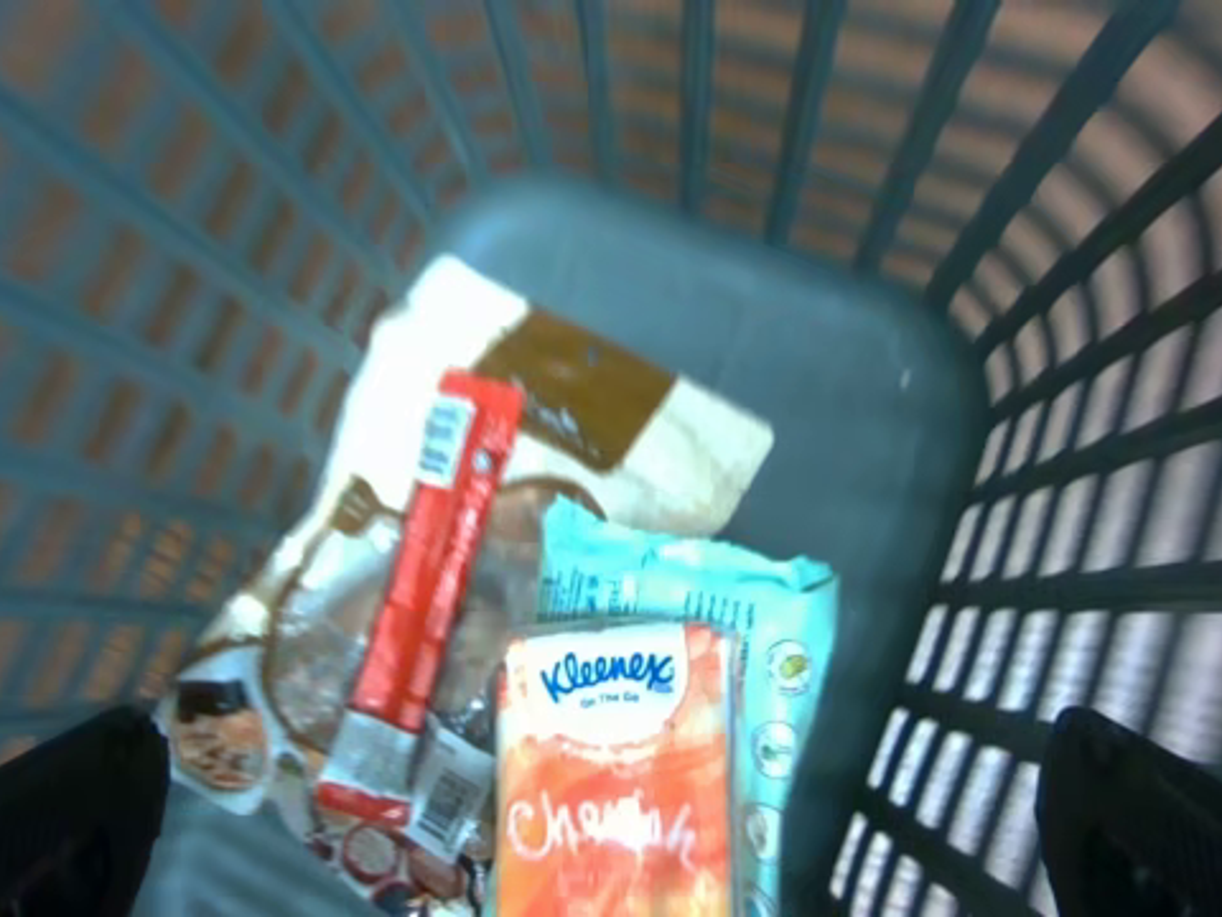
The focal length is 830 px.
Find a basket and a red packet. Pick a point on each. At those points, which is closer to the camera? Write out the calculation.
Basket: pixel (986, 227), depth ≈ 25.6 cm
Red packet: pixel (365, 788), depth ≈ 28.2 cm
Comparison: 25.6 < 28.2
Answer: basket
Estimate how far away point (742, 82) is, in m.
0.249
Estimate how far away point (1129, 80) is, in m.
0.187
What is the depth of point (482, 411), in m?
0.300
